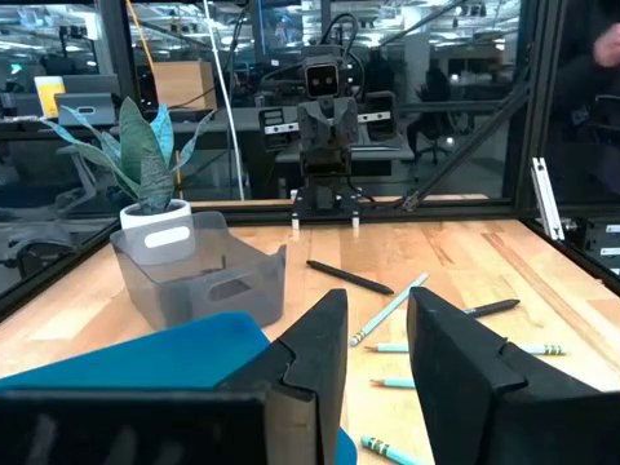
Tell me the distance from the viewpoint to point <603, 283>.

19.8 in.

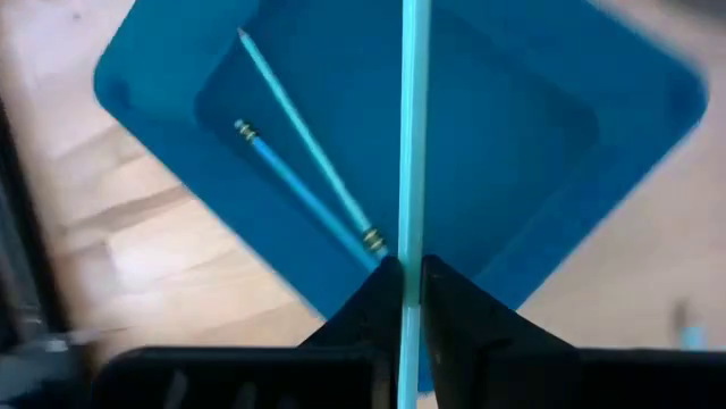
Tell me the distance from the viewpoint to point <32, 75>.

11.9 in.

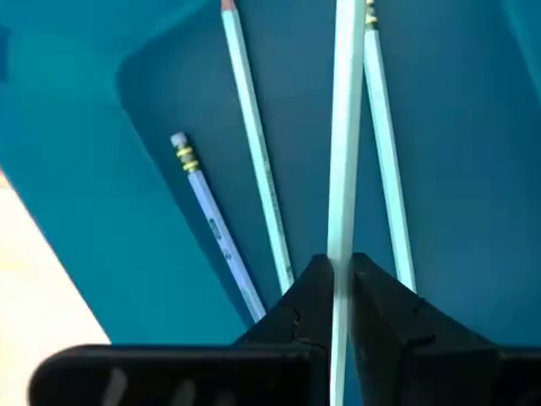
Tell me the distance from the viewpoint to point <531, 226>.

5.9 in.

